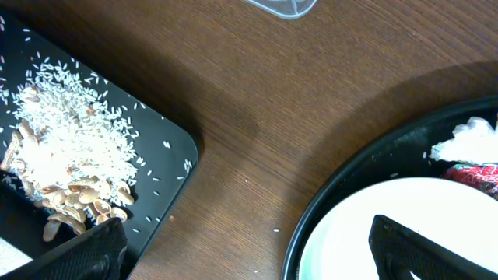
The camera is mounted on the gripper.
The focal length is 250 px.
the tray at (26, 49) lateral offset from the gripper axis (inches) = left 8.5
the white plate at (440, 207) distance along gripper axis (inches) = 3.8
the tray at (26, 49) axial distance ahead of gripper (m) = 0.187
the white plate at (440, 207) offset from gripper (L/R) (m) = right 0.165
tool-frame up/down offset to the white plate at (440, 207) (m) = down 0.074
